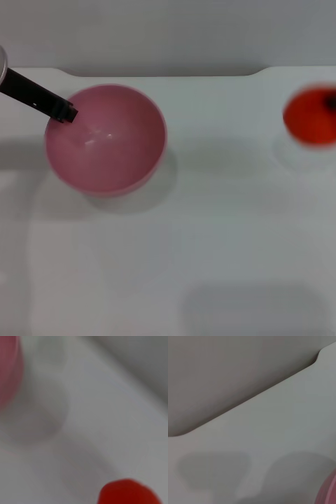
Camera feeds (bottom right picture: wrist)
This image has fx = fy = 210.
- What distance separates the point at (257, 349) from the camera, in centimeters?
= 35.4
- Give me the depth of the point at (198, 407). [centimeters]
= 37.1
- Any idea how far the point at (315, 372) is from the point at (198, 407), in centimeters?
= 25.1
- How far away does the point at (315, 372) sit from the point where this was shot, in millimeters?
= 447
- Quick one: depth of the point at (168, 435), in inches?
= 14.8
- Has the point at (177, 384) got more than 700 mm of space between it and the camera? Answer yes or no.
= no
